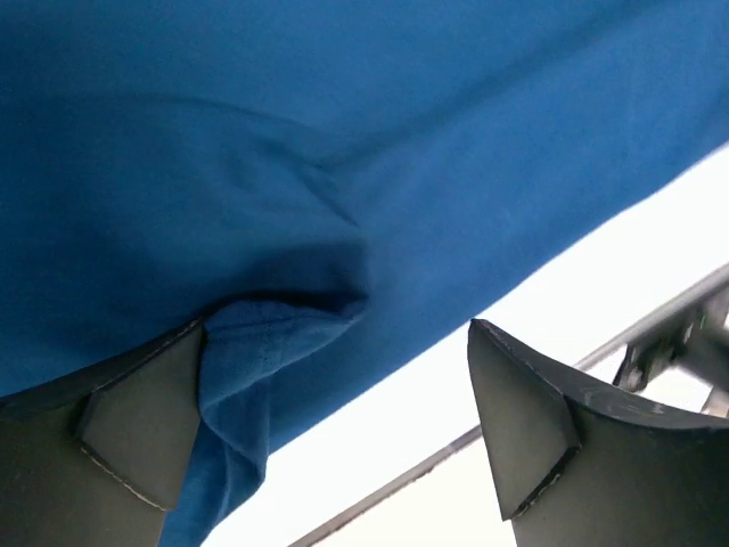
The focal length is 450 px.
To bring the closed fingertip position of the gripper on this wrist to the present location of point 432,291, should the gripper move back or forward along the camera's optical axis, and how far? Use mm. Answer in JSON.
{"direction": "forward", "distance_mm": 62}

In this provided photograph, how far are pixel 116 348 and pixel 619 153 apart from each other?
0.844 ft

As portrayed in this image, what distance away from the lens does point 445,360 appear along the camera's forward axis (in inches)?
9.82

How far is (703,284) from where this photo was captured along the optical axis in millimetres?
419

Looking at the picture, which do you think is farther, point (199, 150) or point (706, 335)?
point (706, 335)

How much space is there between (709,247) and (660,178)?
0.540 feet

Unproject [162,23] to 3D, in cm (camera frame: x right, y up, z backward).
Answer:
(-4.7, 6.2, -10.8)

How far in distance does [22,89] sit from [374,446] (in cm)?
22.3

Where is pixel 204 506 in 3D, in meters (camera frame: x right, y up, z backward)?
(-0.060, -0.090, -0.175)

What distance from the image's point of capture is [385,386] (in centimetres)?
23.2

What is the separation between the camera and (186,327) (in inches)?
5.16

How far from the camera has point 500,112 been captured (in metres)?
0.181

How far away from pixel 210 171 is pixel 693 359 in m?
0.483

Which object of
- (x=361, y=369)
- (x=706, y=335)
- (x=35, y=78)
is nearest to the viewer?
(x=35, y=78)

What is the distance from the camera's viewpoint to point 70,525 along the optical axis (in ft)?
0.257

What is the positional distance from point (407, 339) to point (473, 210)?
69 millimetres

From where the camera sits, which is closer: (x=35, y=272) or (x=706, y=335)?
(x=35, y=272)

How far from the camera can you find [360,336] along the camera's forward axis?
0.199 metres

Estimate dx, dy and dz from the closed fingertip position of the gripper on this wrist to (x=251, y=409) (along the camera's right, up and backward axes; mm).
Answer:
(-34, -33, -18)

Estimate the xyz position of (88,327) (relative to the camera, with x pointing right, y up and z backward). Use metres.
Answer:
(-0.080, -0.015, -0.133)

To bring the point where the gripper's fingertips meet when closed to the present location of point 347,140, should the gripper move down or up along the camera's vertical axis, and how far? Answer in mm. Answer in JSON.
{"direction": "up", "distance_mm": 63}

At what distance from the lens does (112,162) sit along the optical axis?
11.6cm

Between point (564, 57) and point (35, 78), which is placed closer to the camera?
point (35, 78)

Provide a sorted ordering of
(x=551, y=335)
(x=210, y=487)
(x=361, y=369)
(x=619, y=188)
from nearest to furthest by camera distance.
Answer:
1. (x=210, y=487)
2. (x=361, y=369)
3. (x=619, y=188)
4. (x=551, y=335)

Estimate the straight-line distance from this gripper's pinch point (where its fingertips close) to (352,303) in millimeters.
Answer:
36

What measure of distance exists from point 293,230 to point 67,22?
8.2 cm

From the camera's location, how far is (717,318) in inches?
17.21
